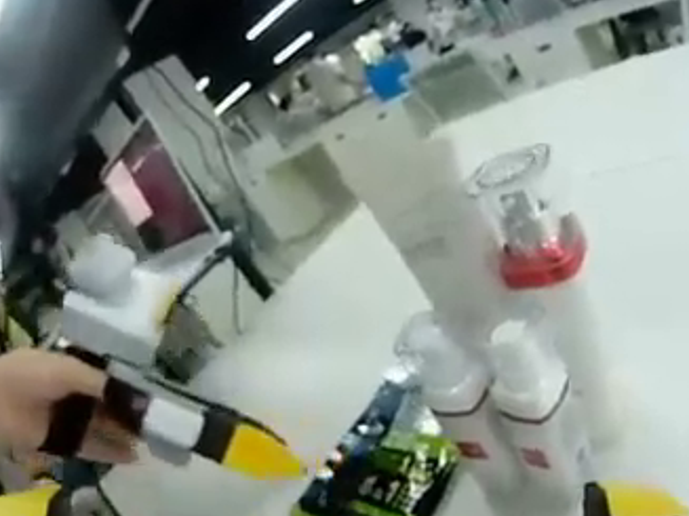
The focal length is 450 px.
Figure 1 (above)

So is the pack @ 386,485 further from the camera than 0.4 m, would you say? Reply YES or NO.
NO

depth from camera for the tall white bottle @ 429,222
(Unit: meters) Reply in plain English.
In camera coordinates, the tall white bottle @ 429,222 has a depth of 0.207 m.

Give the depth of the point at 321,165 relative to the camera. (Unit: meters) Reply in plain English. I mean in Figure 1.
The distance between the lens and the point at 321,165 is 3.519 m.

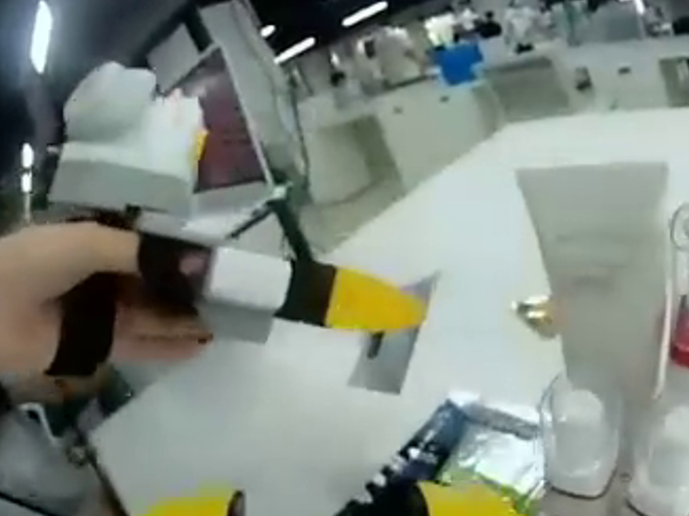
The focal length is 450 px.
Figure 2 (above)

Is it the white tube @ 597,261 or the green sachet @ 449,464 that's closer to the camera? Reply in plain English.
Between the white tube @ 597,261 and the green sachet @ 449,464, the one that comes first in depth is the white tube.

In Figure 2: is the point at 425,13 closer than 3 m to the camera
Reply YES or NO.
NO

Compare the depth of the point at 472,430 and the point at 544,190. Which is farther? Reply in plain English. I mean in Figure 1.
Of the point at 472,430 and the point at 544,190, the more remote from the camera is the point at 472,430.

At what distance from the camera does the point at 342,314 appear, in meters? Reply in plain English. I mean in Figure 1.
Along the camera's viewing axis, the point at 342,314 is 0.553 m out.

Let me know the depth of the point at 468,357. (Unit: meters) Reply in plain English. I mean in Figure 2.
By my estimate, the point at 468,357 is 0.367 m from the camera.

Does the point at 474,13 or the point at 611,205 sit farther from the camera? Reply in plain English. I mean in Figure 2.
Between the point at 474,13 and the point at 611,205, the more distant from the lens is the point at 474,13.

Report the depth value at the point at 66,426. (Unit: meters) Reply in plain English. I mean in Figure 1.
Measured from the camera, the point at 66,426 is 0.244 m away.

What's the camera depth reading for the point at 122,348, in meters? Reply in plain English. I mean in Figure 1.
The distance from the camera to the point at 122,348 is 0.252 m.

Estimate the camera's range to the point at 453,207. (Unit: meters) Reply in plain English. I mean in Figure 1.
The camera's distance to the point at 453,207 comes out to 0.197 m.

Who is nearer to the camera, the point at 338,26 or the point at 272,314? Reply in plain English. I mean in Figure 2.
Of the point at 338,26 and the point at 272,314, the lower depth value goes to the point at 272,314.

